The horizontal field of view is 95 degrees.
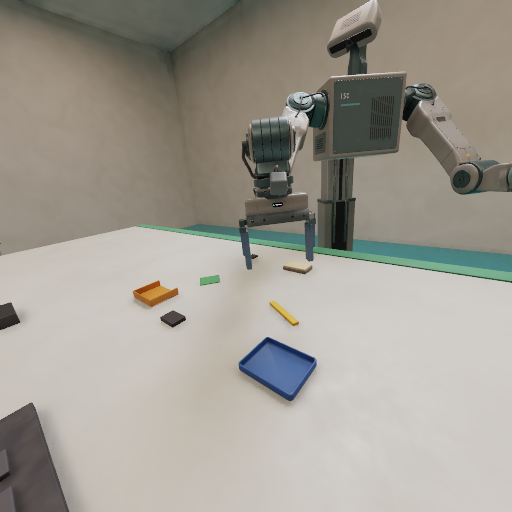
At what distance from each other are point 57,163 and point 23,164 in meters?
0.408

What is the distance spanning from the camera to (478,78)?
231.4cm

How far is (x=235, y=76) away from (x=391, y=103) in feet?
13.596

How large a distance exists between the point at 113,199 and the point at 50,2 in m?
2.752

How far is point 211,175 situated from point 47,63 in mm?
2929

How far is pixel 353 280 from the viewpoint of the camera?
0.629m

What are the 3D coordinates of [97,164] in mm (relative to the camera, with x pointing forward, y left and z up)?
(4152, 2831, 1634)

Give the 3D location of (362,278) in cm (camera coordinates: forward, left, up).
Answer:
(63.5, -29.1, -6.1)

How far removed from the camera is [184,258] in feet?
3.069

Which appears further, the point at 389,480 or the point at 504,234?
the point at 504,234

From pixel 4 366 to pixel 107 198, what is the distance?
472.7 centimetres

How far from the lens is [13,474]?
0.798ft

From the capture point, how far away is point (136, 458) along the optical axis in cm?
26.5

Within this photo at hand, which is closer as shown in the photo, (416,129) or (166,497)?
(166,497)

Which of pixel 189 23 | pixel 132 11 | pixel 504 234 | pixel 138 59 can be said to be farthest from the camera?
pixel 138 59

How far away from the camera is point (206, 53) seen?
424.9cm

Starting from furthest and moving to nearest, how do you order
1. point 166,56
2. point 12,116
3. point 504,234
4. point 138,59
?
1. point 166,56
2. point 138,59
3. point 12,116
4. point 504,234

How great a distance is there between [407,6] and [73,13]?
4604mm

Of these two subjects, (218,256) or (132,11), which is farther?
(132,11)

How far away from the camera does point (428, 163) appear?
2756 millimetres

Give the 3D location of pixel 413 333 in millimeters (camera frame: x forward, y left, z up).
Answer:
(417, -282, -139)

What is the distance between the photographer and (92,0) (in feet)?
10.842

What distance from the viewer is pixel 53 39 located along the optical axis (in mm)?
3499
